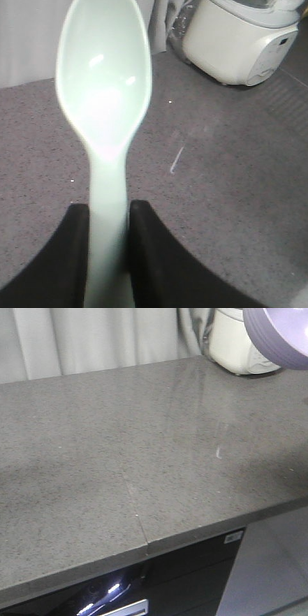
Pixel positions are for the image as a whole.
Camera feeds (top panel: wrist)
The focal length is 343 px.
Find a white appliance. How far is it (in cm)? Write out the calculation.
Pixel: (240, 35)
Edges: (195, 12), (292, 42)
Apparent span = √((292 - 195)² + (42 - 12)²) = 102 px
Physical span ≈ 22.8 cm
Distance = focal length · physical span / apparent span = 343 · 22.8 / 102 = 76.7 cm
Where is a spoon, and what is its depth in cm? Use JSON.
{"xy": [104, 77], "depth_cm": 14.8}
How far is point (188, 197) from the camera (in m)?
0.562
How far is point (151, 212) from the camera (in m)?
0.108
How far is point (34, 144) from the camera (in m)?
0.575
